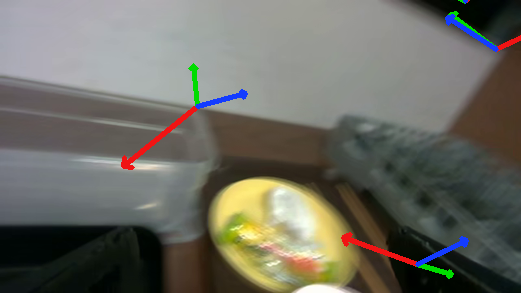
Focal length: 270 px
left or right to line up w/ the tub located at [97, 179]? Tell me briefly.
Left, that's it.
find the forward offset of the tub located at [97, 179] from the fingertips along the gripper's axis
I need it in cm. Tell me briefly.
Approximately 11.6 centimetres.
